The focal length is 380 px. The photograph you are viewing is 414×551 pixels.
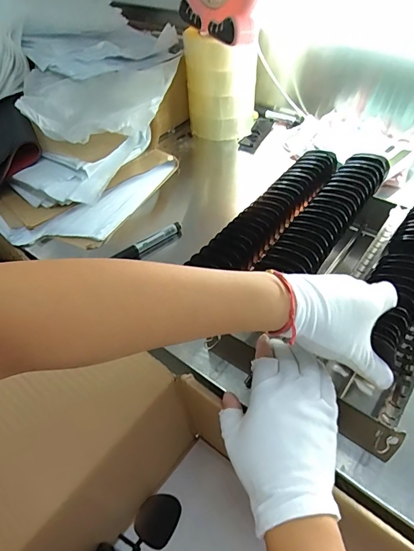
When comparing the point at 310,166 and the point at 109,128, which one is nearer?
the point at 310,166

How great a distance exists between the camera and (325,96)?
0.810m

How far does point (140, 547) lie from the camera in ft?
1.392

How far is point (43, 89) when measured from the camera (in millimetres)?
671

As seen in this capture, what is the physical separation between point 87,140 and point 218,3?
1.075 ft

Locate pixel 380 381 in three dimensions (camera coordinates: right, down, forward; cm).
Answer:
(14.5, 8.9, 32.0)

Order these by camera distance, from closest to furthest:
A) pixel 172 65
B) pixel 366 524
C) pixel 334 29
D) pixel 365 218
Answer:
1. pixel 366 524
2. pixel 365 218
3. pixel 172 65
4. pixel 334 29

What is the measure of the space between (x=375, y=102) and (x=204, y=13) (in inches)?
14.96

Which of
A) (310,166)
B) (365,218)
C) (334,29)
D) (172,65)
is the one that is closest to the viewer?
(310,166)

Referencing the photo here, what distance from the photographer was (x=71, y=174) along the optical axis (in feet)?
2.007

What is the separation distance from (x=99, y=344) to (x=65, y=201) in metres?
0.437

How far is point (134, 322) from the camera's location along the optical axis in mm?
240

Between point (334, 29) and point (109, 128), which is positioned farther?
point (334, 29)

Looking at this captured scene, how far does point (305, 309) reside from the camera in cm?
28.4

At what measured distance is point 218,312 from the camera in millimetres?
257

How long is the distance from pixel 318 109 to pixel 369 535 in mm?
795

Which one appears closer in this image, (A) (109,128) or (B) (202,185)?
(A) (109,128)

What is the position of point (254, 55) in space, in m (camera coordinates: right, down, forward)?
(0.089, -0.411, 0.710)

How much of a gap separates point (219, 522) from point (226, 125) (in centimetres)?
69.2

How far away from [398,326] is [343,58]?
0.609m

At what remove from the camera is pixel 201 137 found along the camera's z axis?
2.676 feet

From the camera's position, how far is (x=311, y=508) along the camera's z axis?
0.852 ft

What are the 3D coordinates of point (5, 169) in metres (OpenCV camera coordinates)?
(-0.318, -0.168, 0.603)
